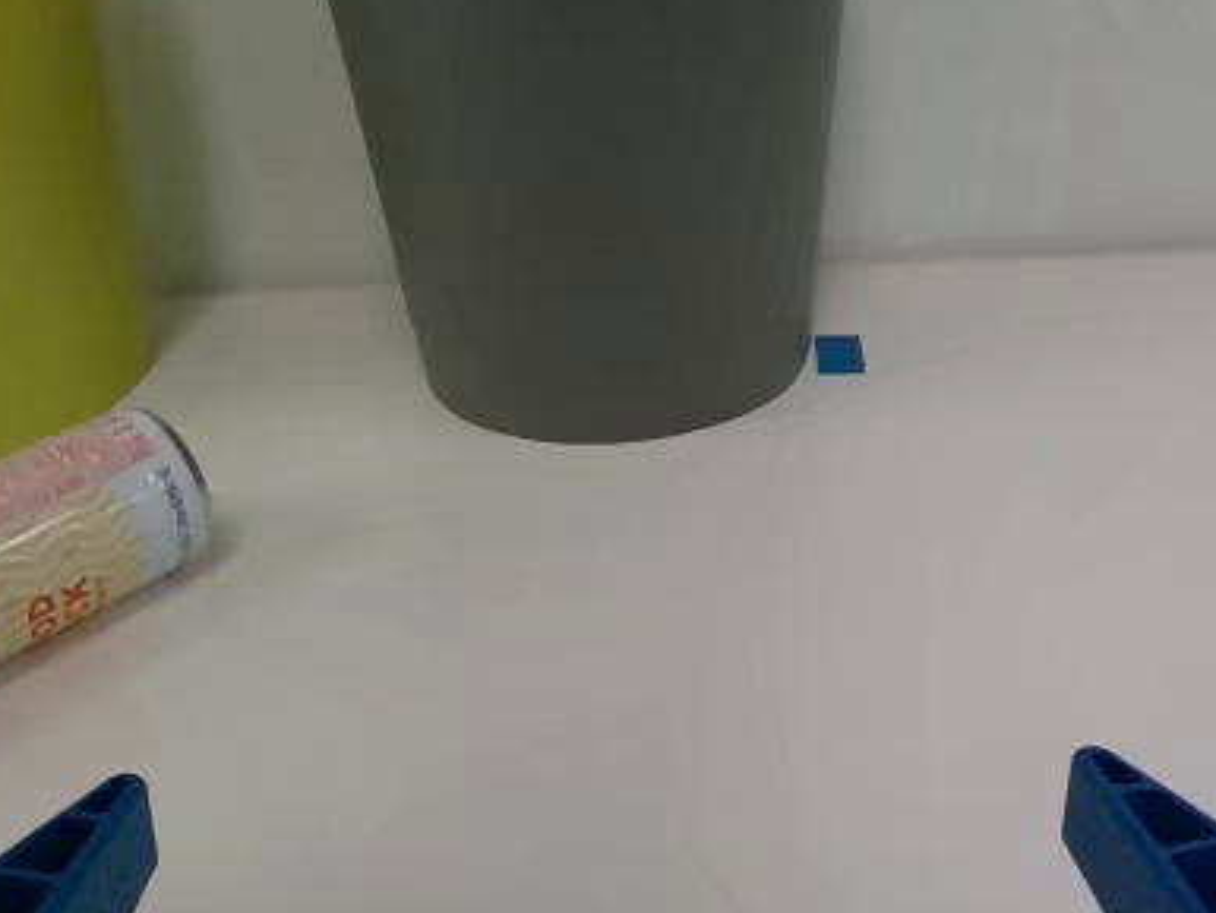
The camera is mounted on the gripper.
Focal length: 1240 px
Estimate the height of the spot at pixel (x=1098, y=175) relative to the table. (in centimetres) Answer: 3.7 centimeters
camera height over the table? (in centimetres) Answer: 21.2 centimeters
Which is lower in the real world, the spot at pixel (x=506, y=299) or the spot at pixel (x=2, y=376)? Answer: the spot at pixel (x=2, y=376)
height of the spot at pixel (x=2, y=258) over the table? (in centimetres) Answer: 7.4 centimeters
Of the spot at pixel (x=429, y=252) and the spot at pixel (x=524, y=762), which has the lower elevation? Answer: the spot at pixel (x=524, y=762)
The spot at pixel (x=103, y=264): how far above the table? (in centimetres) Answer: 5.6 centimeters
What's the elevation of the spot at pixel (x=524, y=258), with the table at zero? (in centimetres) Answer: 7.3 centimeters
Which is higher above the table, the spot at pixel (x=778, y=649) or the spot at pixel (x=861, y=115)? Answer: the spot at pixel (x=861, y=115)
